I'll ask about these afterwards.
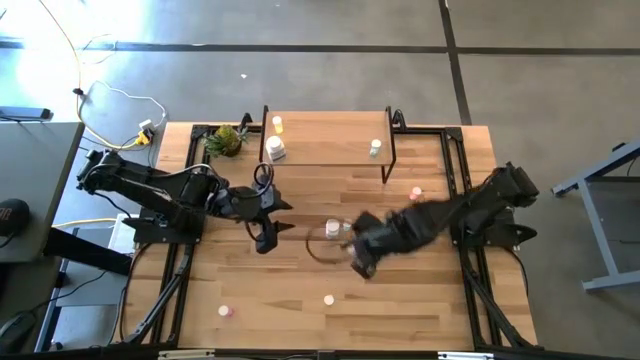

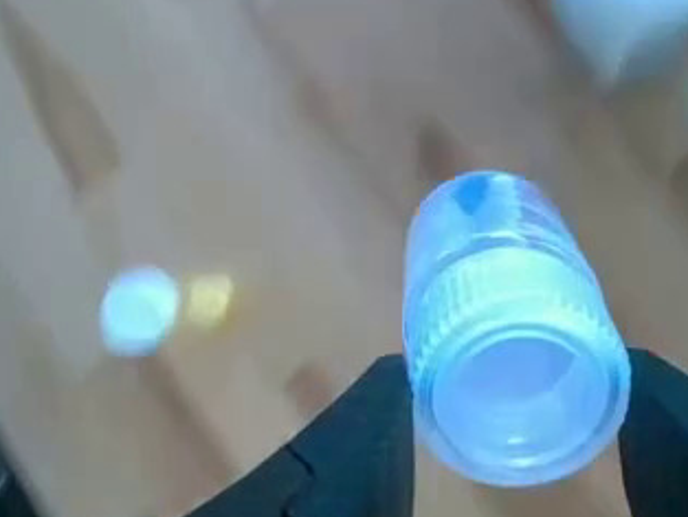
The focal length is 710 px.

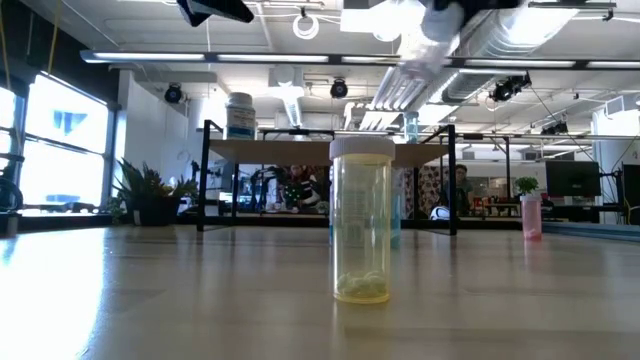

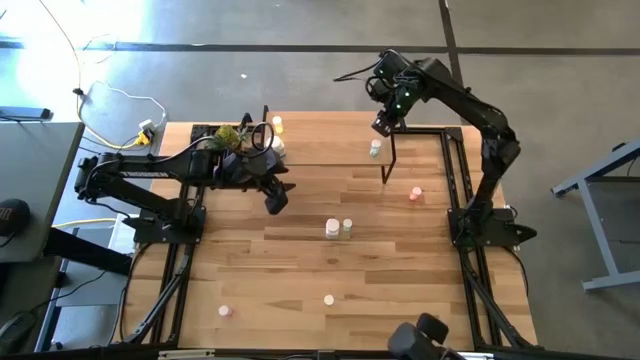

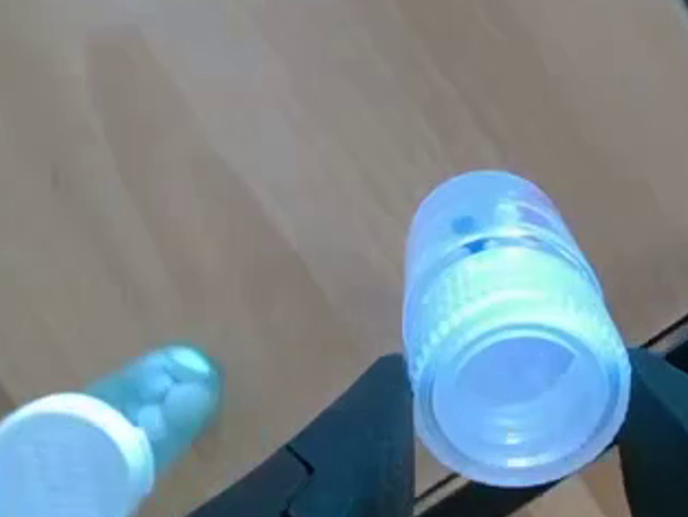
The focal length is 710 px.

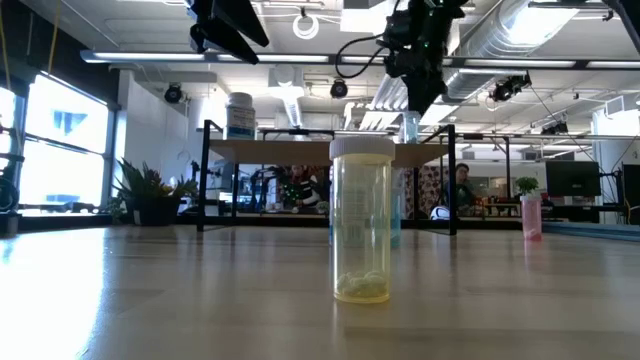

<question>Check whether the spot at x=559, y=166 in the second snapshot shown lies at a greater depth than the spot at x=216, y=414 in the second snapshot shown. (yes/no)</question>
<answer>no</answer>
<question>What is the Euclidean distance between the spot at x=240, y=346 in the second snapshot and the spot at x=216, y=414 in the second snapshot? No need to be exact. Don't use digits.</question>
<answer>thirty-three millimetres</answer>
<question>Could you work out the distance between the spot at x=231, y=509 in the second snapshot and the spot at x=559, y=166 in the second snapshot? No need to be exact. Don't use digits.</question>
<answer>two hundred fifty-two millimetres</answer>
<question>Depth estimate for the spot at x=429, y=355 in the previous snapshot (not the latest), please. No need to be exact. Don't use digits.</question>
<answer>ninety-seven millimetres</answer>
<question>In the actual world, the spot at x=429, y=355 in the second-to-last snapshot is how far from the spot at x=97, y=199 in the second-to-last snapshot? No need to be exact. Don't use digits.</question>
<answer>one hundred eighteen millimetres</answer>
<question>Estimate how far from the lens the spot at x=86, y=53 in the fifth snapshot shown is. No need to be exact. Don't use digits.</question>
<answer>one hundred eighty-four millimetres</answer>
